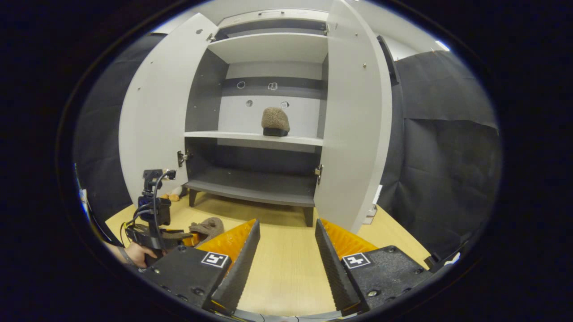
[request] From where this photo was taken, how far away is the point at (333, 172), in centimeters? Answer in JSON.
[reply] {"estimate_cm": 26.5}
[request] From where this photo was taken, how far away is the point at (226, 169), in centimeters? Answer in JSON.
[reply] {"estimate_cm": 60.2}
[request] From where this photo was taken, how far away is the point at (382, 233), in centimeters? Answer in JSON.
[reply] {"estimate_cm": 37.6}
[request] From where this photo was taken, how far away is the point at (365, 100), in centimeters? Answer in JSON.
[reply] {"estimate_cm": 14.3}
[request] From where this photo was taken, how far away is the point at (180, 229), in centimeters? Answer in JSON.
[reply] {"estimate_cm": 31.2}
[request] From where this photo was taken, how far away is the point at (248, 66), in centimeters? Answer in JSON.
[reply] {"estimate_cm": 55.1}
